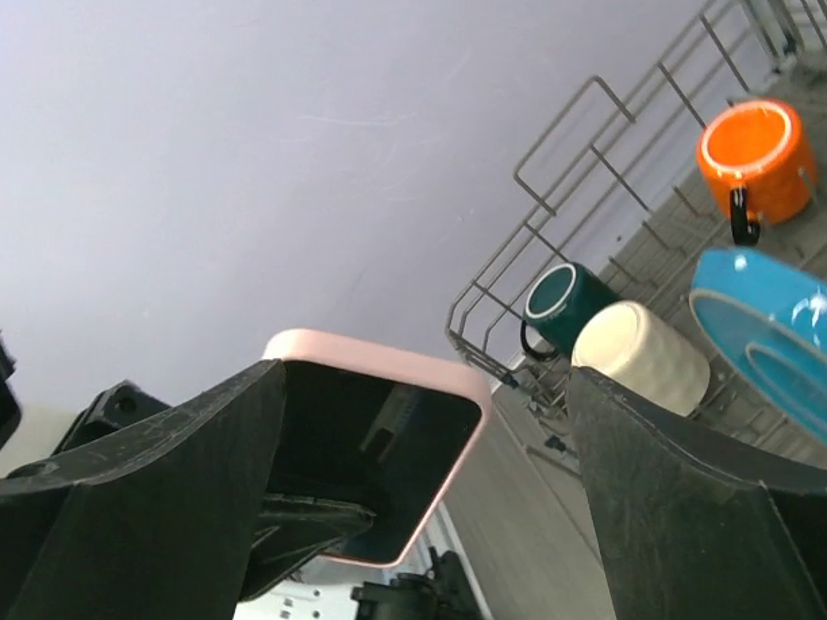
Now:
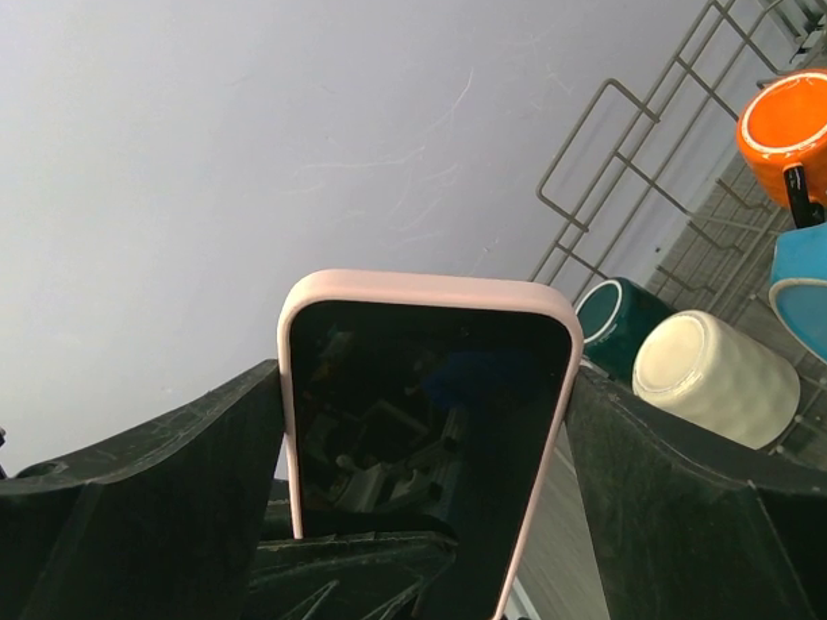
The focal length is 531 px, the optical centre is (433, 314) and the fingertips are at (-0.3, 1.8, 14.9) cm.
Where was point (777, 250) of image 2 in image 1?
[699, 263]
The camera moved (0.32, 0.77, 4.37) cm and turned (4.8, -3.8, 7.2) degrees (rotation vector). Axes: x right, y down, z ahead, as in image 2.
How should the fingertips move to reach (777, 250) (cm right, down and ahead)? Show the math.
Match in image 1: (699, 263)
Lens distortion: small
With the camera's turn undone = (699, 263) rotated by (-4.8, 3.8, -7.2) degrees = (736, 270)
Shift in x = 736 - 777 = -41 px
Pixels from centre = 736 - 433 = 303 px
Depth = (focal length * move right - pixels from centre * move ahead) / shift = (531 * 0.32 - 303 * 4.37) / (-41) = (169.92 - 1324.11) / (-41) = -1154.19 / (-41) = 28.2 cm
Right of the camera ~ 18.5 cm
Down from the camera ~ -3.4 cm
From the fingertips = (right, down, depth) - fingertips = (18.5, -3.4, 28.2) - (-0.3, 1.8, 14.9) = (18.8, -5.2, 13.3) cm
Between the fingers? no
